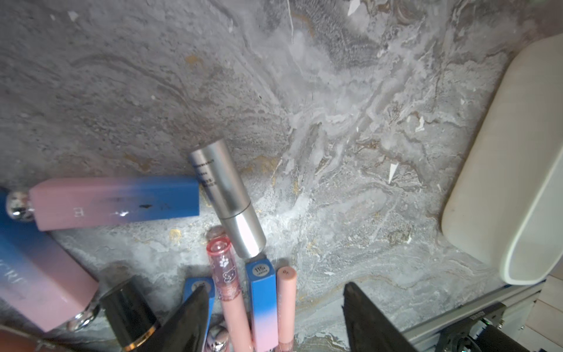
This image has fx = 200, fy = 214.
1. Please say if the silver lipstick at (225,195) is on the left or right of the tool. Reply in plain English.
In the photo, the silver lipstick at (225,195) is found to the left of the gripper.
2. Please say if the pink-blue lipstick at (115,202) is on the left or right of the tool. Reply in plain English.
In the photo, the pink-blue lipstick at (115,202) is found to the left of the gripper.
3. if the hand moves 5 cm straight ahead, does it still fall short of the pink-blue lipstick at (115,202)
nope
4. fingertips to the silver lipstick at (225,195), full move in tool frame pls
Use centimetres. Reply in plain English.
The TCP reaches the silver lipstick at (225,195) after a tool-frame translation of 3.0 cm left, 2.8 cm up and 3.8 cm forward.
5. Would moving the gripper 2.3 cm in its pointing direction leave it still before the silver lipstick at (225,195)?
yep
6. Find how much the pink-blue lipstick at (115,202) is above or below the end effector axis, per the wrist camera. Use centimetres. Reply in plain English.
Measured in the wrist cam image, the pink-blue lipstick at (115,202)'s vertical distance from the end effector's aim line is 3.3 cm up.
